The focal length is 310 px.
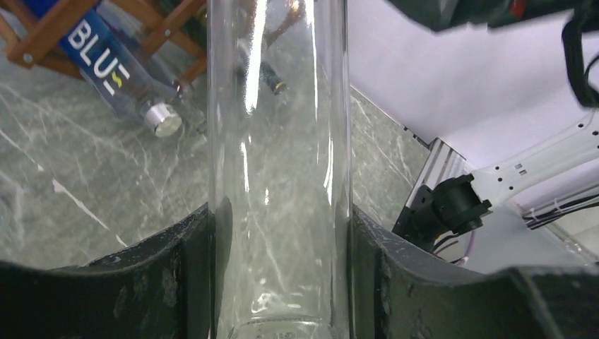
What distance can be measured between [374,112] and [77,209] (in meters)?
0.62

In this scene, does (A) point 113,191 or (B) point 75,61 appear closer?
(B) point 75,61

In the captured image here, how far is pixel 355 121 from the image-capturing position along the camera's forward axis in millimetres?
698

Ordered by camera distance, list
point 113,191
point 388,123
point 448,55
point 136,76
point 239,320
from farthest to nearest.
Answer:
1. point 388,123
2. point 448,55
3. point 113,191
4. point 136,76
5. point 239,320

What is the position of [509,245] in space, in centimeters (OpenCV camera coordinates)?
(47.4, 16.6, 67.8)

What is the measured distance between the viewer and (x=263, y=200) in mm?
115

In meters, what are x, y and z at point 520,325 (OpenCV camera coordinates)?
(0.027, 0.019, 0.037)

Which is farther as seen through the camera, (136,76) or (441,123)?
(441,123)

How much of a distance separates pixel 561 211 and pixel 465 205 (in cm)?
40.1

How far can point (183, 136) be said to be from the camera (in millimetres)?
506

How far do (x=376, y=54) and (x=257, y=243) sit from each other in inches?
28.85

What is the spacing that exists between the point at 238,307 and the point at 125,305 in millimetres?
60

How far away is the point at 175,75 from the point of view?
18.48 inches

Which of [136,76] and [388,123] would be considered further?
[388,123]

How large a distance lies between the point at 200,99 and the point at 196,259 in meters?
0.51

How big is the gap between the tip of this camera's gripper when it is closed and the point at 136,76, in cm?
26.6

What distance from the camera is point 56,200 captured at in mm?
386

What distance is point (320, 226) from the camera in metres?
0.12

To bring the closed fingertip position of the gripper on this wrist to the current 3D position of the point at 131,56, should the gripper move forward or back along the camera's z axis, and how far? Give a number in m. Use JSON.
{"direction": "forward", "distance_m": 0.177}

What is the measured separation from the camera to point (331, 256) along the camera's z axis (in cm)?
11.5

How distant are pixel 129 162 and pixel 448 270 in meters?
0.47

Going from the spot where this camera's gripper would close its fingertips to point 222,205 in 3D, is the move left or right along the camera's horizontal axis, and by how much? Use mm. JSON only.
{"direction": "left", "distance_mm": 24}

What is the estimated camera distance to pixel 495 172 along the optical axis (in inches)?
17.74

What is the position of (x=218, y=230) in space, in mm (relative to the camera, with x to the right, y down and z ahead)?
(-30, 22, 116)

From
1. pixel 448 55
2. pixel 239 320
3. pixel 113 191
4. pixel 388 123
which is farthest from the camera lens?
pixel 388 123

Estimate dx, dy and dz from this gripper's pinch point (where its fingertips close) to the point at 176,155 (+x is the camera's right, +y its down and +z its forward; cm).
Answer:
(-18.7, -4.2, 33.4)

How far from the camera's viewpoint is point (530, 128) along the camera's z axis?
0.66 meters
